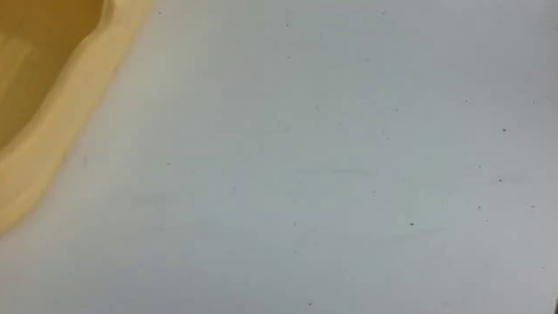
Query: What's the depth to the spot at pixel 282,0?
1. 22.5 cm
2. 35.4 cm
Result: 2
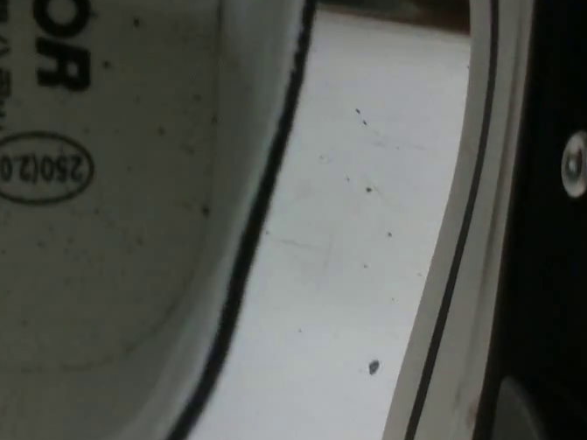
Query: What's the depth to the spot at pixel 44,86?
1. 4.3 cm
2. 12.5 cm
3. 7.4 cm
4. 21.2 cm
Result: 2
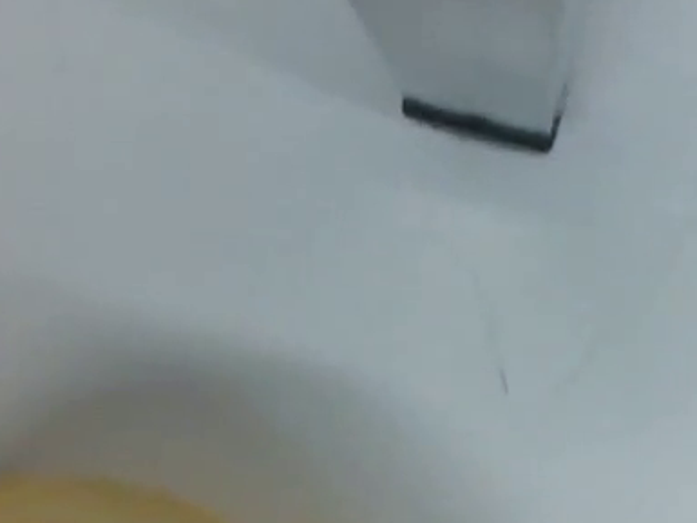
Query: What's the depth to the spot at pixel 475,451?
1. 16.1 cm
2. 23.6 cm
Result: 2
